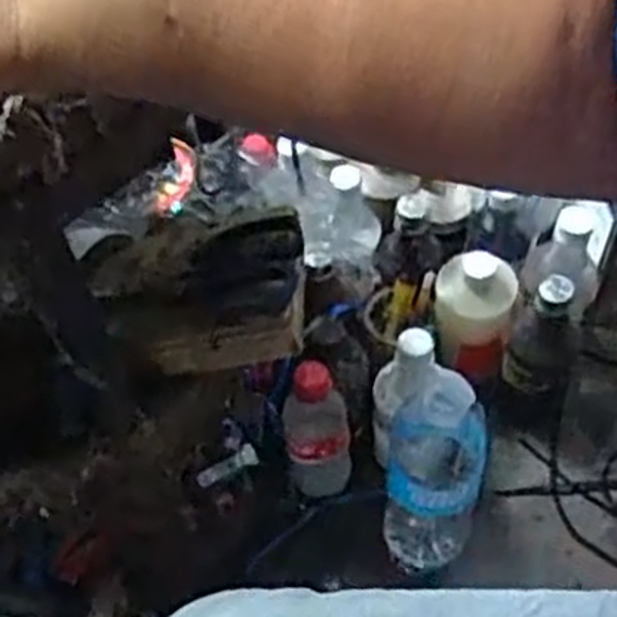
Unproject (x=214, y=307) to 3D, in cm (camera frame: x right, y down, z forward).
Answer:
(-6.1, 0.1, 64.0)

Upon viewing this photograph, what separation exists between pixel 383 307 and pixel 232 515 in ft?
0.772

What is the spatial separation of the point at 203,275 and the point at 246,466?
11.09 inches

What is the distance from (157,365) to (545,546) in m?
0.437

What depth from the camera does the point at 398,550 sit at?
876mm

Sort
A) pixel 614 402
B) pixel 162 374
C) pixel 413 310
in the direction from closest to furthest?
pixel 162 374, pixel 413 310, pixel 614 402

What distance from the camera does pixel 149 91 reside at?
0.325m

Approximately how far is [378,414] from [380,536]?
0.122m

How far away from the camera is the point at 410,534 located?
2.861ft

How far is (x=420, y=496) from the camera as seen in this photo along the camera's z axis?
0.736 metres

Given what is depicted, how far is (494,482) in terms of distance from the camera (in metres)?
0.921

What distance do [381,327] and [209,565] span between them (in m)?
0.268

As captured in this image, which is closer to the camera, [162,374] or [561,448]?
[162,374]

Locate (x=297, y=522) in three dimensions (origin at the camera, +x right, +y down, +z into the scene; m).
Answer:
(-0.010, 0.199, 0.880)

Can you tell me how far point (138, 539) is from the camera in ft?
2.762

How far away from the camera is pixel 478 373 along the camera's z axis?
947 millimetres

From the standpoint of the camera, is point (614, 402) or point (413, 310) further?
point (614, 402)

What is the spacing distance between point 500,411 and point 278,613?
0.558 metres

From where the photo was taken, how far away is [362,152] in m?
0.340

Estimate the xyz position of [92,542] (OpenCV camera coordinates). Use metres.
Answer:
(-0.189, 0.205, 0.833)

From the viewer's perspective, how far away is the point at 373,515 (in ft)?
2.916

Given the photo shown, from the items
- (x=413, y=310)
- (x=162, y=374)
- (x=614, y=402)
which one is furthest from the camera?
(x=614, y=402)
